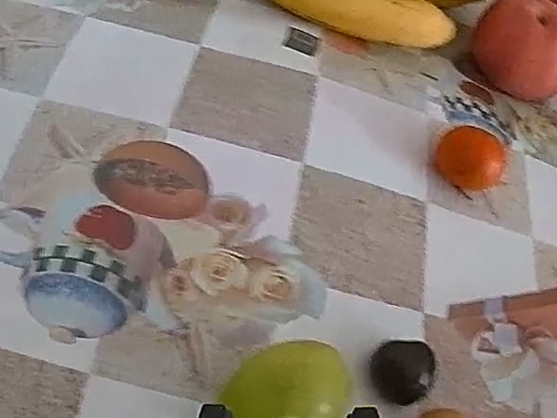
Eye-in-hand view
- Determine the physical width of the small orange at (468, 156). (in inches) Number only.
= 1.5
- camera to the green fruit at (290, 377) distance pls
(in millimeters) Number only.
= 192
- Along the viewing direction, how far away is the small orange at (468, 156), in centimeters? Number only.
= 27.6
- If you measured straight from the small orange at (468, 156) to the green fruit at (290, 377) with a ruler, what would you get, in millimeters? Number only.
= 155
